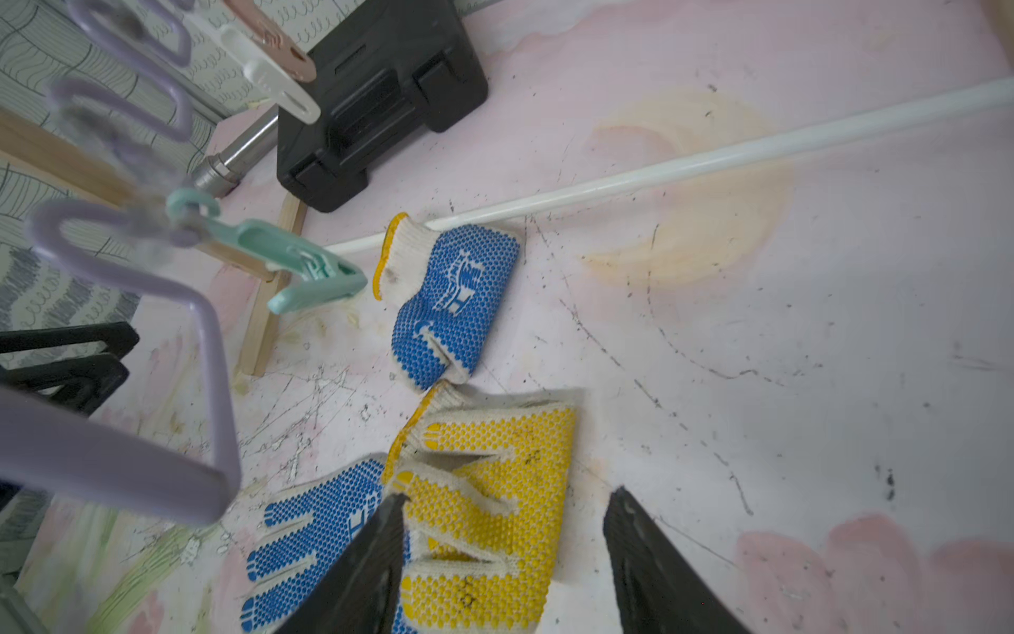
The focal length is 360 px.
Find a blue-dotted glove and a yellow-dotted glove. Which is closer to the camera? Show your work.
Blue-dotted glove: pixel (441, 276), depth ≈ 28.7 cm
Yellow-dotted glove: pixel (484, 513), depth ≈ 20.2 cm
Compare the depths: 20.2 < 28.7
Closer: yellow-dotted glove
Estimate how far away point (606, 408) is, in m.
0.221
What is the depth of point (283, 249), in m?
0.144
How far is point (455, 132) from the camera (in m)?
0.363
